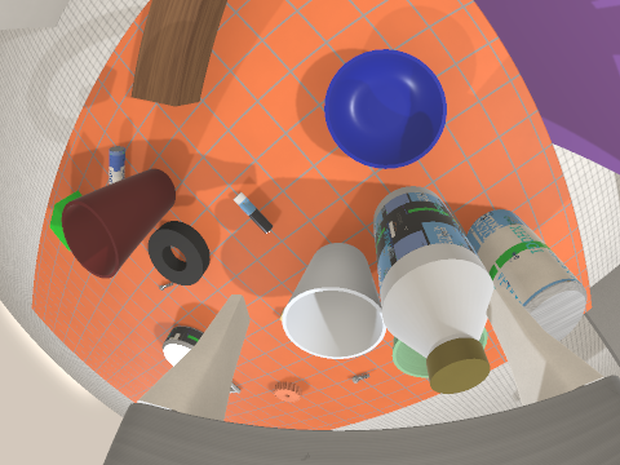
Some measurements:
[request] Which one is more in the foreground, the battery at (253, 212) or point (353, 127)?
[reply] point (353, 127)
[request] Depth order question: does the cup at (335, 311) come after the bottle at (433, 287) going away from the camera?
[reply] yes
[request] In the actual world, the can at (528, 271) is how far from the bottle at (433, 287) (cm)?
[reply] 8.7 cm
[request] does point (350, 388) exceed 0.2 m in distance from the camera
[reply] yes
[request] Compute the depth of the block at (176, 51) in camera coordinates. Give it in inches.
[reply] 6.9 in
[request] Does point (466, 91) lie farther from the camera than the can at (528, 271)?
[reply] yes
